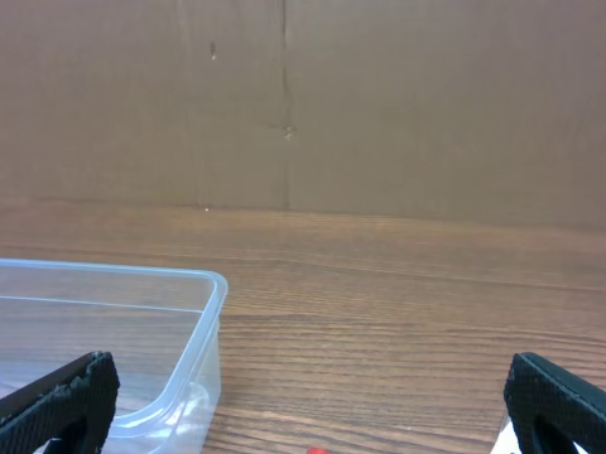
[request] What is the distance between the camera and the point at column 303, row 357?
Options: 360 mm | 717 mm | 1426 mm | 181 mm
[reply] 360 mm
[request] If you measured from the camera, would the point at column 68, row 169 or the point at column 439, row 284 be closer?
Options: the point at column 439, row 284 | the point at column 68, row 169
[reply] the point at column 439, row 284
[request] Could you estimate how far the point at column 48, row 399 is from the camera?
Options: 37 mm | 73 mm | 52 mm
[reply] 73 mm
